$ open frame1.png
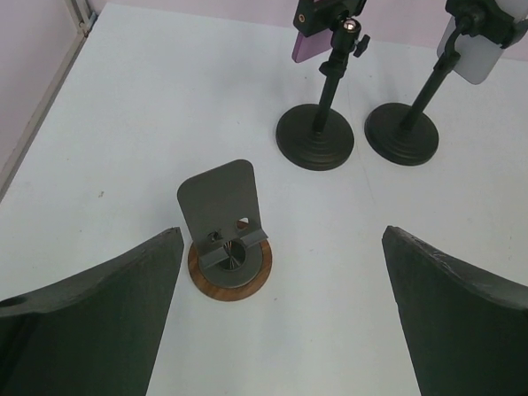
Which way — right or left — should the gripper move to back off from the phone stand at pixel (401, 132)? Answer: left
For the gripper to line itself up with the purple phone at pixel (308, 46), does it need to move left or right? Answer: right
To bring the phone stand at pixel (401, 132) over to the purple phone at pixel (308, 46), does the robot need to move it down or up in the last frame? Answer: up
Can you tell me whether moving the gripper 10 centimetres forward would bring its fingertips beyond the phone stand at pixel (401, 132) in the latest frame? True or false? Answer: false
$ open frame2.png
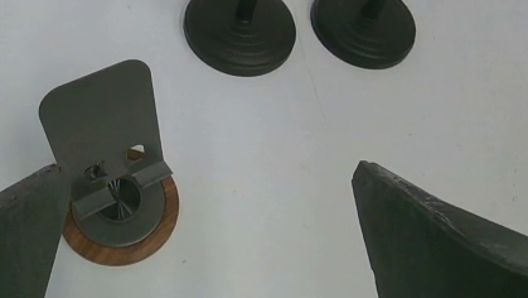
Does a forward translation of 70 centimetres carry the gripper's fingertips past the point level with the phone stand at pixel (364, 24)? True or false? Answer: true
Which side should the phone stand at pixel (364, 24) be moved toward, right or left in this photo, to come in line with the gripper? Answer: left
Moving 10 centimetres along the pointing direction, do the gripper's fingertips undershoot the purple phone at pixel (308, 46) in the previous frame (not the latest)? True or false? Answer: true
